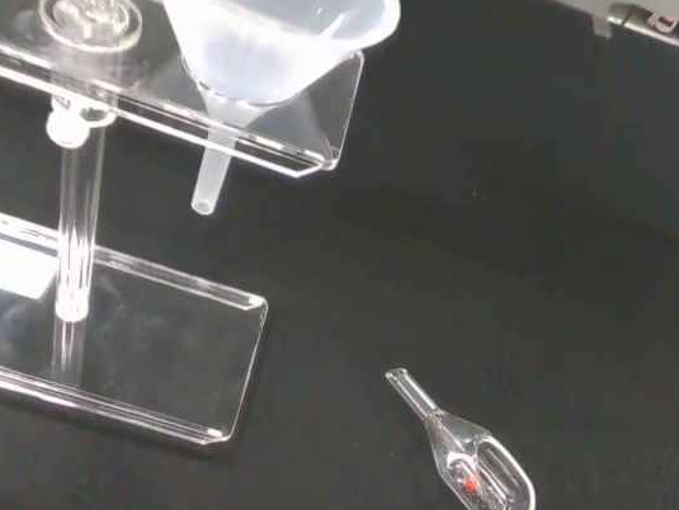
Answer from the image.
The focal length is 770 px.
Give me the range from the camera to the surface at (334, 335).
It's roughly 46.0 cm from the lens.
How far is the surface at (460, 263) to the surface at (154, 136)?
Best guess: 22.5 cm.
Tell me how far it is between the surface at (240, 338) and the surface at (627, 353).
~26.6 cm
